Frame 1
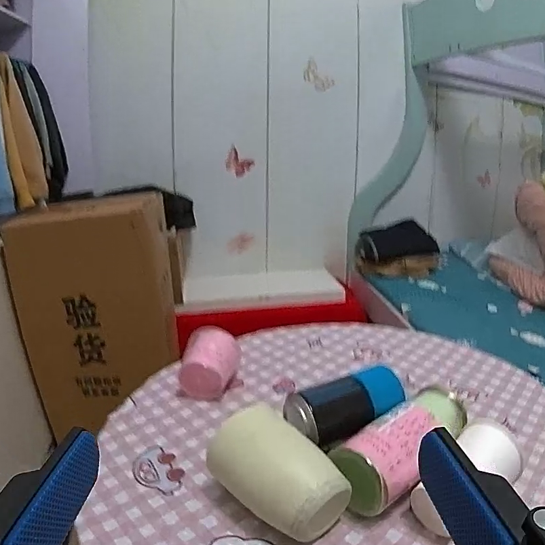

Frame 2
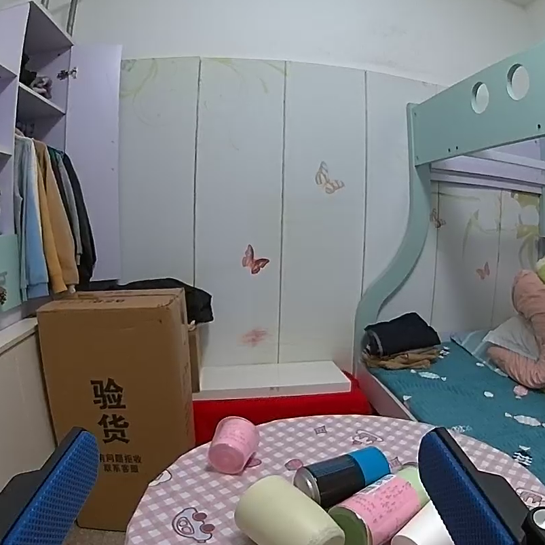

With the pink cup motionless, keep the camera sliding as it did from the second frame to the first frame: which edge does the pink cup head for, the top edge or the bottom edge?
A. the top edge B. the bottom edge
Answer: A.
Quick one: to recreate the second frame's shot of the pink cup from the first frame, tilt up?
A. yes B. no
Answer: A.
